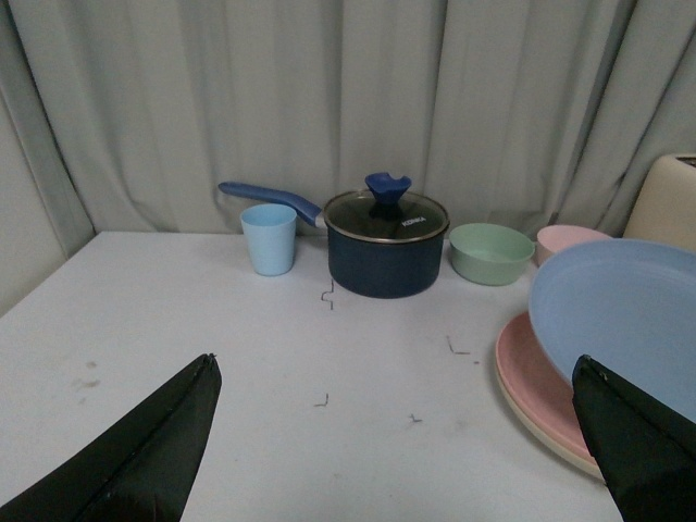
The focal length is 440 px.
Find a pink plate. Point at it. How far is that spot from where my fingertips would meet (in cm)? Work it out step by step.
Where the fingertips would meet: pixel (385, 358), depth: about 10.2 cm
Pink plate: pixel (533, 375), depth: about 43.5 cm
Forward = object depth - fingertip depth = 43.5 - 10.2 = 33.3 cm
Right of the fingertips: about 17.8 cm
Down from the fingertips: about 8.8 cm
Distance = sqrt(forward^2 + right^2 + down^2) = sqrt(33.3^2 + 17.8^2 + 8.8^2) = 38.8 cm
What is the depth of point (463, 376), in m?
0.454
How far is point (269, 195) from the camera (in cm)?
63.5
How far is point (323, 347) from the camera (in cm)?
49.5
